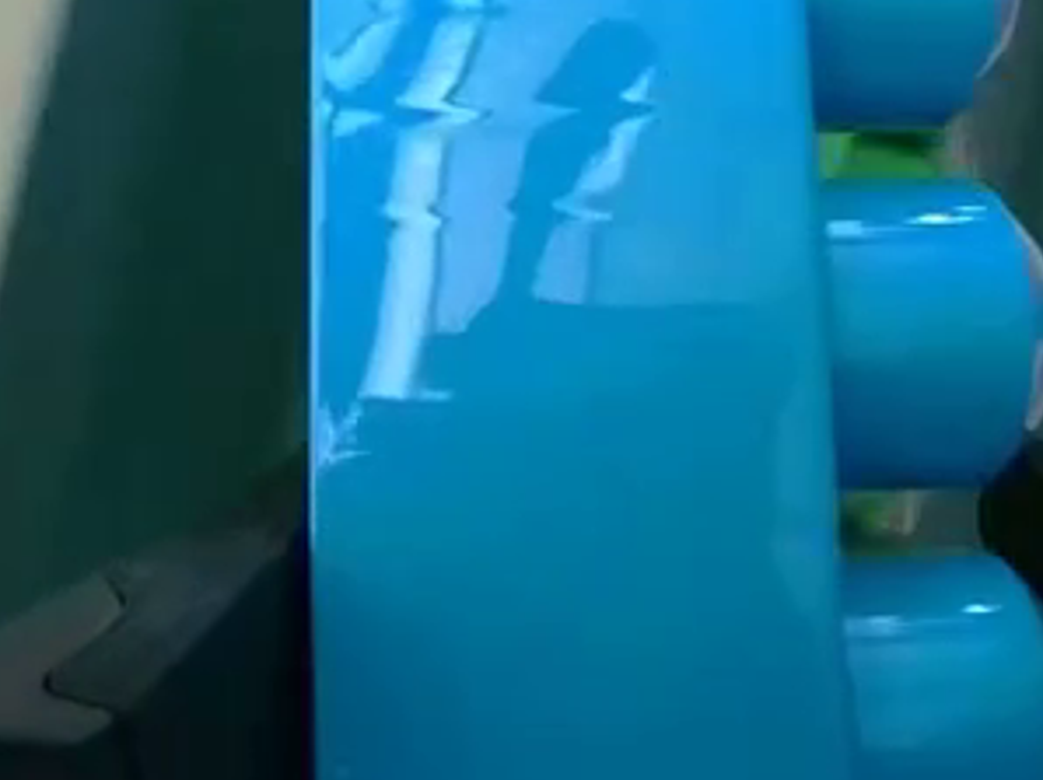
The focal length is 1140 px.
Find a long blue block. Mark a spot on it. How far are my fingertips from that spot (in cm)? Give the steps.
Where the fingertips would meet: pixel (695, 500), depth ~ 11.0 cm
Long blue block: pixel (586, 729), depth ~ 7.3 cm
Forward = object depth - fingertip depth = 7.3 - 11.0 = -3.7 cm
Right of the fingertips ~ -1.0 cm
Down from the fingertips ~ 0.9 cm
Total distance = sqrt(forward**2 + right**2 + down**2) = sqrt((-3.7)**2 + (-1.0)**2 + 0.9**2) = 3.9 cm
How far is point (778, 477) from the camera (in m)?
0.076
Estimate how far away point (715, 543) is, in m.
0.075
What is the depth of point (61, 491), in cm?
13.9
